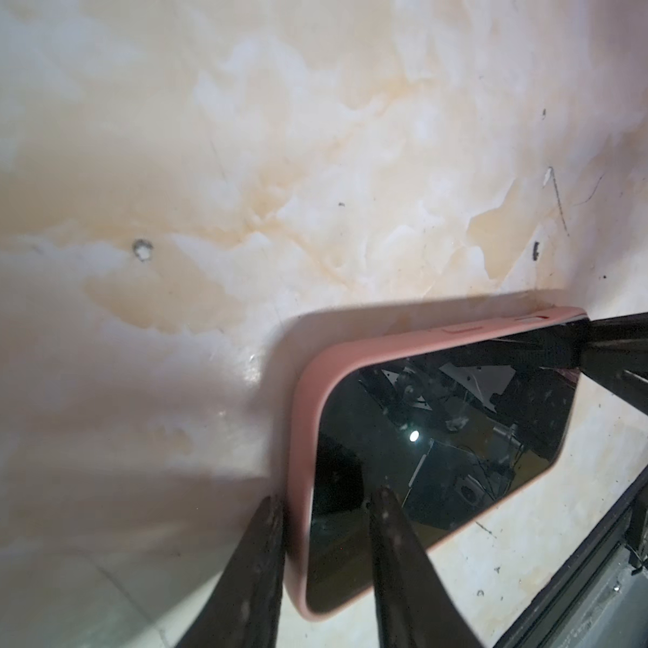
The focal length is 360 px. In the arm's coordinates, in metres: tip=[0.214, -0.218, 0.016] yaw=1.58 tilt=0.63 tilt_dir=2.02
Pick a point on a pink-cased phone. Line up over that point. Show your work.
Pink-cased phone: at (346, 356)
Where the gripper would land: (322, 518)
Gap right in the image ≈ 0.006 m
Gap up in the image ≈ 0.041 m
Image right, in the arm's axes = (cos(yaw), sin(yaw)) = (cos(1.58), sin(1.58)) = (-0.009, 1.000)
Image up, in the arm's axes = (-sin(yaw), cos(yaw)) = (-1.000, -0.009)
Move = gap right × image right + gap up × image up = 0.006 × (-0.009, 1.000) + 0.041 × (-1.000, -0.009) = (-0.041, 0.006) m
New position = tip + move = (0.214, -0.218) + (-0.041, 0.006) = (0.173, -0.212) m
Length of the move = √((-0.041)² + 0.006²) = 0.041 m
Already lined up (within 0.02 m)? 0.041 ≥ 0.02, so no
